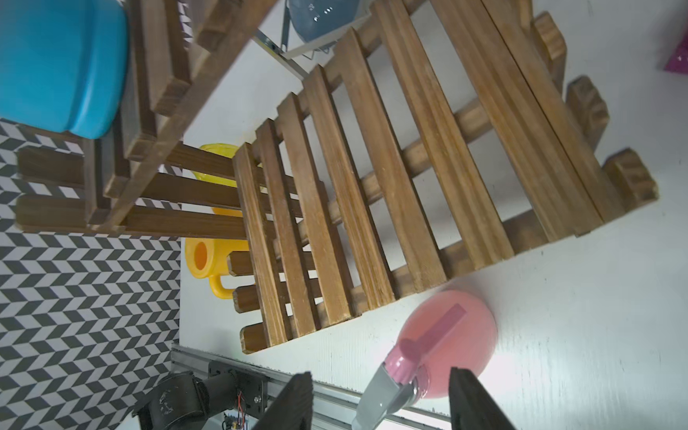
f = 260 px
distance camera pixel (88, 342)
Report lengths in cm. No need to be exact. around 60 centimeters
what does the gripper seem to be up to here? it looks like it's handling or reaching for the pink item by the wooden rack, though it's not certain.
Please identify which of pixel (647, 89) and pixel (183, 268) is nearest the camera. pixel (647, 89)
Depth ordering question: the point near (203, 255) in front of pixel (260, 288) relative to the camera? nope
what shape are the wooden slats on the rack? they're long, straight and narrow, like thin rectangular strips.
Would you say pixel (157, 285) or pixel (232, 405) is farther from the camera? pixel (157, 285)
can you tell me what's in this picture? a gripper's dark fingers are near a pink rounded item with a handle-like strip, next to a slatted wooden rack on a white surface, with yellow and blue items and a black, white and grey patterned surface around it.
